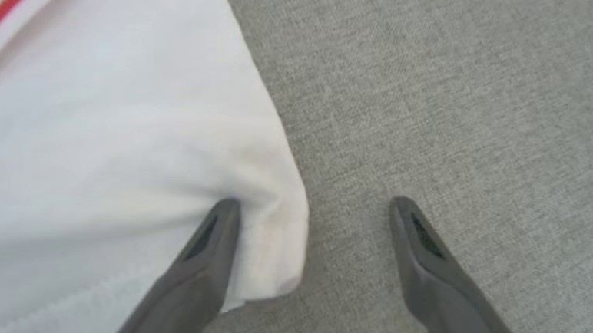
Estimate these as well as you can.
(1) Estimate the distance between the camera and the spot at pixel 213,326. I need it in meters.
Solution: 0.097m
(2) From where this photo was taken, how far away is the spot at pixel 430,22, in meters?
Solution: 0.120m
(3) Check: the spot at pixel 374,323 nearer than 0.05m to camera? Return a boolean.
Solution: false
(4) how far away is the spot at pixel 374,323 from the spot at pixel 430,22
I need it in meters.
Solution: 0.094m
